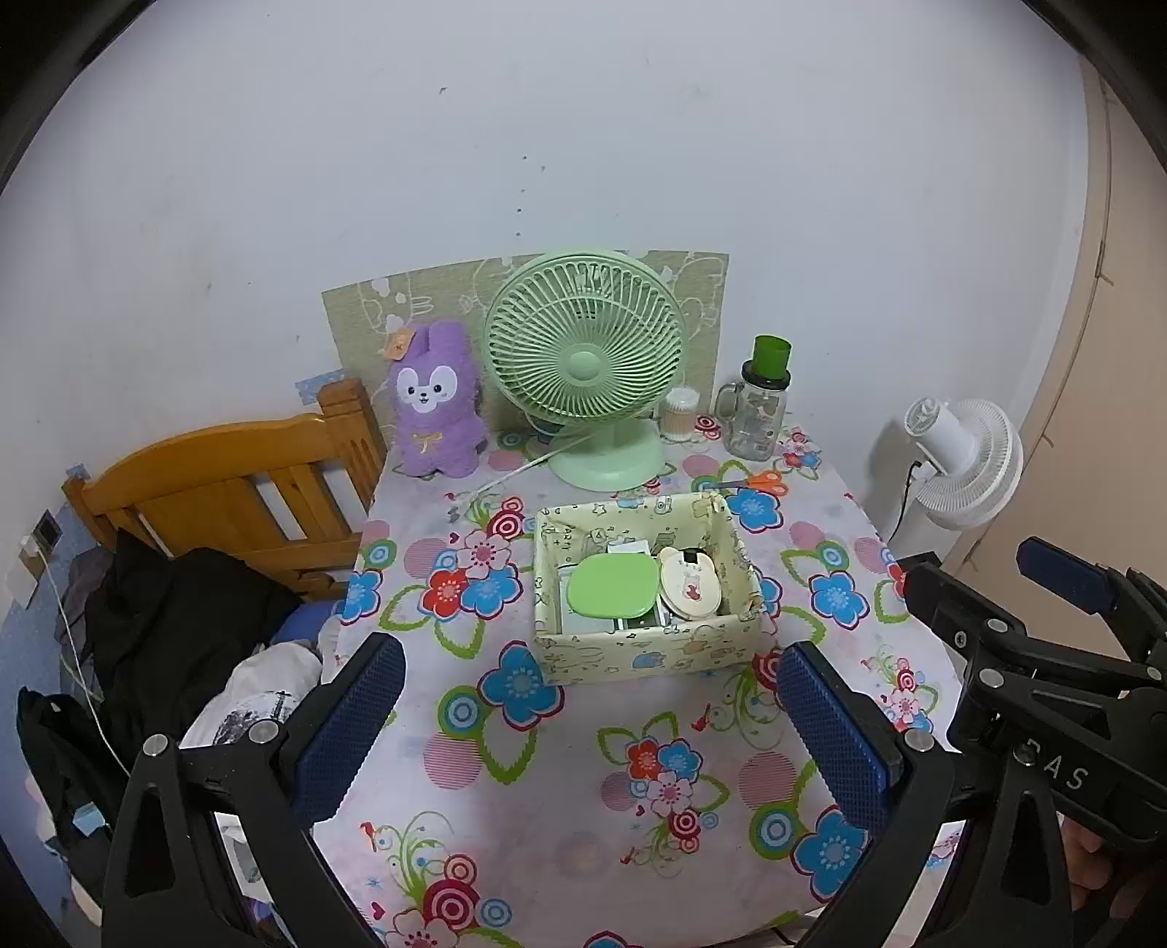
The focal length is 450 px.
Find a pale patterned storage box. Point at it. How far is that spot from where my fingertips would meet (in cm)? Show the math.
Where the fingertips would meet: pixel (587, 626), depth ~ 13.1 cm
Pale patterned storage box: pixel (577, 531), depth ~ 46.5 cm
Ahead = object depth - fingertip depth = 46.5 - 13.1 = 33.4 cm
Right of the fingertips ~ -1.1 cm
Down from the fingertips ~ -1.2 cm
Straight-line distance = sqrt(ahead**2 + right**2 + down**2) = sqrt(33.4**2 + (-1.1)**2 + (-1.2)**2) = 33.4 cm
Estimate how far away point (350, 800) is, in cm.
31.4
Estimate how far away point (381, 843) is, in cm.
28.8
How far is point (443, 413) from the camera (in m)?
0.58
